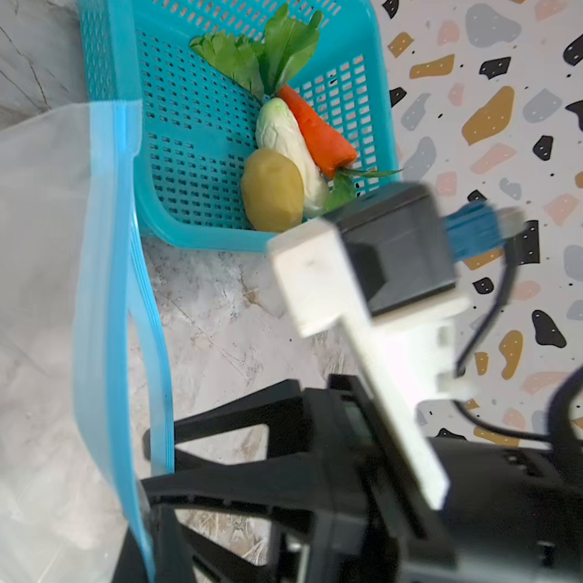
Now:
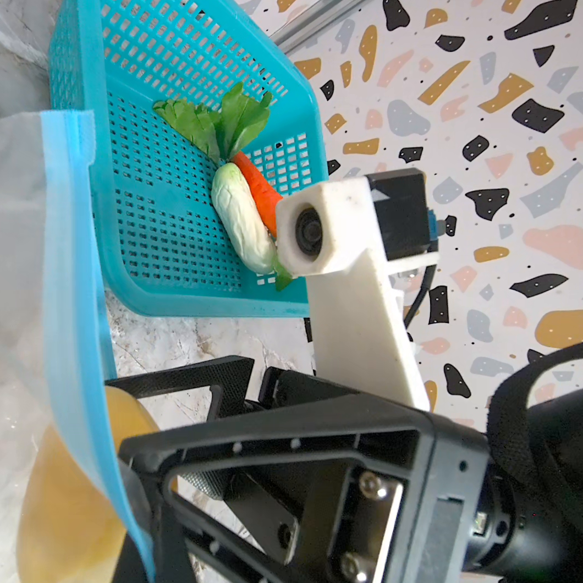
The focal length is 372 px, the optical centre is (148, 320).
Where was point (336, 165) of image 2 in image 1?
[401, 93]
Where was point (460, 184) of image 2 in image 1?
[559, 96]
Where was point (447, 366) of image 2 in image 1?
[536, 313]
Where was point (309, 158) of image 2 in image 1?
[367, 84]
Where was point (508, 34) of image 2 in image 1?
out of view
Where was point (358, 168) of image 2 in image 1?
[428, 93]
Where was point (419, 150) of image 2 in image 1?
[505, 61]
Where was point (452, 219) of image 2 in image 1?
[547, 140]
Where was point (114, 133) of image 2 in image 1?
[149, 75]
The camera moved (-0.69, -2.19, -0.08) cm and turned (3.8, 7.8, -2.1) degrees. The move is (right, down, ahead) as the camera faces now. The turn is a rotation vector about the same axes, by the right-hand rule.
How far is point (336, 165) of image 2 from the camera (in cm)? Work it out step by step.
Same point in image 1: (401, 93)
Lens distortion: small, but non-square pixels can throw off triangulation
Depth ≈ 60.0 cm
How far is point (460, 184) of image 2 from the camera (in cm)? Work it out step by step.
Same point in image 1: (559, 96)
Lens distortion: small, but non-square pixels can throw off triangulation
Depth ≈ 51.1 cm
